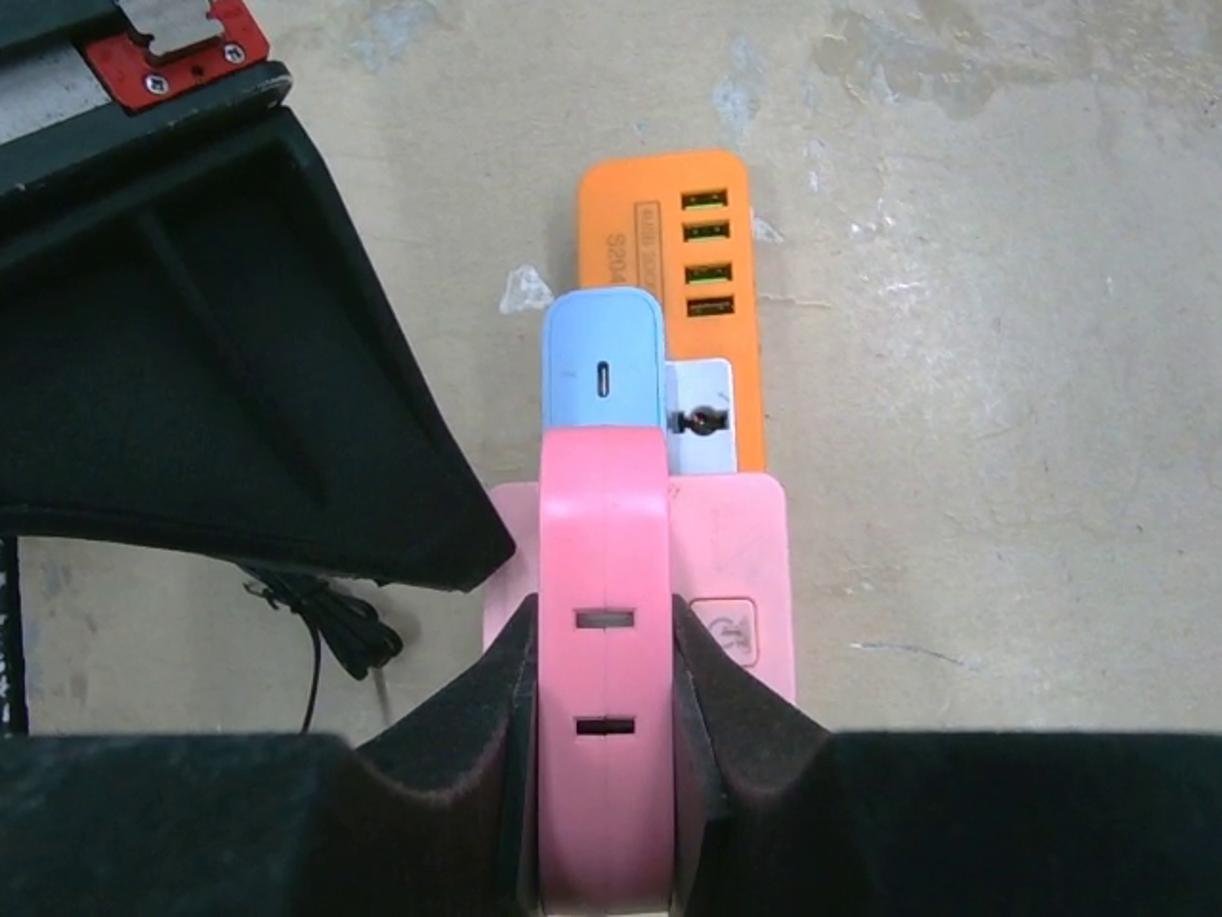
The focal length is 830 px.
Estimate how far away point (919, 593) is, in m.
0.239
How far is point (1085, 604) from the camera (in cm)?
23.4
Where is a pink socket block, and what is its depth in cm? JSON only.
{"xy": [604, 721], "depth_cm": 8.7}
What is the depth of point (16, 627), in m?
0.262
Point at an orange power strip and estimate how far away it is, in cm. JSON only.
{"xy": [665, 218], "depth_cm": 22.9}
